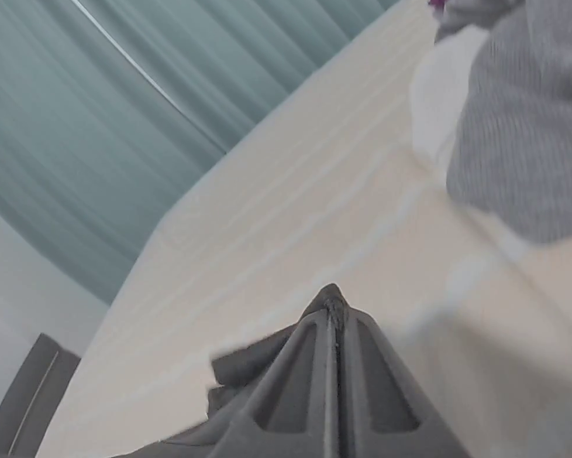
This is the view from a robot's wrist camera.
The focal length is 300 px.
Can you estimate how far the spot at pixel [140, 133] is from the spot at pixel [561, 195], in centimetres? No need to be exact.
Around 161 centimetres, point to point.
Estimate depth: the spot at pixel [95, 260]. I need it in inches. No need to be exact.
Estimated at 77 inches.
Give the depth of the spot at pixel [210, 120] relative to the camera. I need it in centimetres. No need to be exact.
Its depth is about 135 centimetres.
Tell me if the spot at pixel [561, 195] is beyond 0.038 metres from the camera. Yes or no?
Yes.
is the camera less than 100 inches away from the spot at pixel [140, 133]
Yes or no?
Yes.
